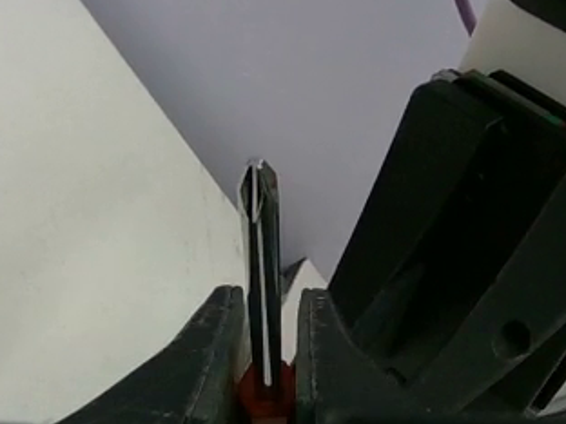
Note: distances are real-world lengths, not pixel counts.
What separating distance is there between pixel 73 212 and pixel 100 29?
0.827ft

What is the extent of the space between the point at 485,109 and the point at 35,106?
1.588 ft

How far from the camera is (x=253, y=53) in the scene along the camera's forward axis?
2.450 ft

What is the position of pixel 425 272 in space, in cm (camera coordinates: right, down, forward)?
(3.8, 1.6, 19.1)

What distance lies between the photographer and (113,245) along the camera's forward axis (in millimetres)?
576

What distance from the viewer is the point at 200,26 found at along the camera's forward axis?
2.456 ft

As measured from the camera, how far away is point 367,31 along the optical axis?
71.3 cm

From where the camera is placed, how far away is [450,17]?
27.15 inches

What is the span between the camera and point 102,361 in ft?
1.647

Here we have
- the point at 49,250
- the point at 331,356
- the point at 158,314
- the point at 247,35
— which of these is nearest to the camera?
the point at 331,356

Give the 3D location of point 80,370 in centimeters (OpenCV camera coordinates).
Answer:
(-13.8, 10.8, 48.2)

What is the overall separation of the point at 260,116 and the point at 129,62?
155 mm

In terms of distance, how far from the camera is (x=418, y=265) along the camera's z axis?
185 mm

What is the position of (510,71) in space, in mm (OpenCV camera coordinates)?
(59, -36, 182)

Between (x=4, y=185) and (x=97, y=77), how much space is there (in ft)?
0.666

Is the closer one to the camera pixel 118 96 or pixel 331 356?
pixel 331 356

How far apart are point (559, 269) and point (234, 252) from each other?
22.94 inches

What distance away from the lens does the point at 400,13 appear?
0.699 m

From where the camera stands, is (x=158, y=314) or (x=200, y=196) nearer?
(x=158, y=314)

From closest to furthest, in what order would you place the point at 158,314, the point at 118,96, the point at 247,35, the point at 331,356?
the point at 331,356 < the point at 158,314 < the point at 118,96 < the point at 247,35

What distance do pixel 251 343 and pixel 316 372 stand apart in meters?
0.031

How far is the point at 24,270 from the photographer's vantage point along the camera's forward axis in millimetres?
485
